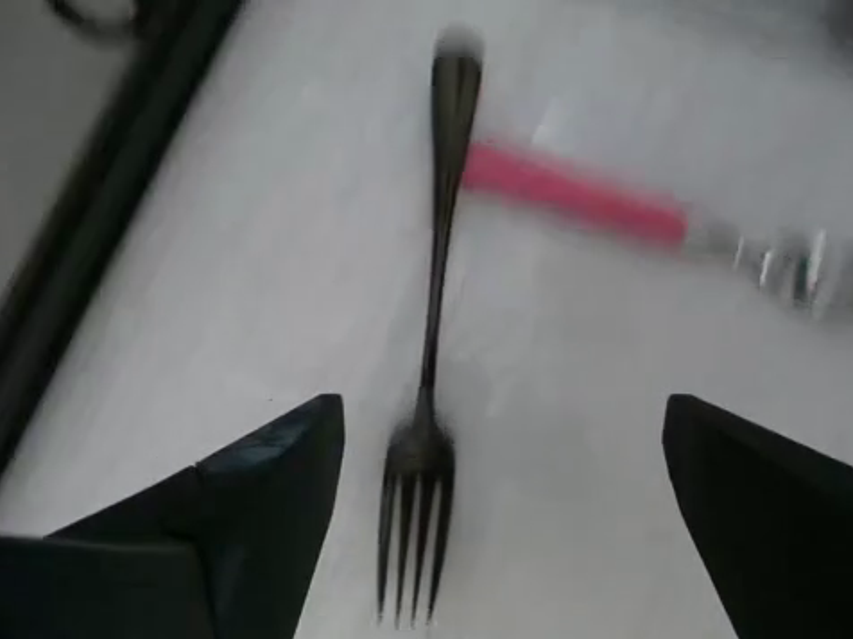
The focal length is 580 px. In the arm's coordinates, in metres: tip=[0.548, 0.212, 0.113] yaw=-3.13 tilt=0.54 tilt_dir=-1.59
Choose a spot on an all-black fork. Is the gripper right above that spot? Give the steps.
All-black fork: pixel (429, 387)
Spot straight below the gripper: (473, 434)
Error right in the image: about -0.016 m
Error up in the image: about 0.017 m
Image right, in the arm's axes = (cos(yaw), sin(yaw)) = (cos(-3.13), sin(-3.13)) = (-1.000, -0.012)
Image up, in the arm's axes = (-sin(yaw), cos(yaw)) = (0.012, -1.000)
Move = error right * image right + error up * image up = -0.016 * (-1.000, -0.012) + 0.017 * (0.012, -1.000) = (0.016, -0.017) m
New position = tip + move = (0.548, 0.212) + (0.016, -0.017) = (0.564, 0.195) m
Length of the move = sqrt(0.016^2 + (-0.017)^2) = 0.023 m
Lined up (within 0.02 m)? 0.023 >= 0.02, so no
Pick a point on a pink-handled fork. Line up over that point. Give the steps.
Pink-handled fork: pixel (658, 226)
Spot straight below the gripper: (473, 434)
Error right in the image: about 0.071 m
Error up in the image: about 0.077 m
Image right, in the arm's axes = (cos(yaw), sin(yaw)) = (cos(-3.13), sin(-3.13)) = (-1.000, -0.012)
Image up, in the arm's axes = (-sin(yaw), cos(yaw)) = (0.012, -1.000)
Move = error right * image right + error up * image up = 0.071 * (-1.000, -0.012) + 0.077 * (0.012, -1.000) = (-0.070, -0.078) m
New position = tip + move = (0.548, 0.212) + (-0.070, -0.078) = (0.478, 0.134) m
Length of the move = sqrt((-0.070)^2 + (-0.078)^2) = 0.105 m
Lined up before moving (within 0.02 m)? 0.105 >= 0.02, so no
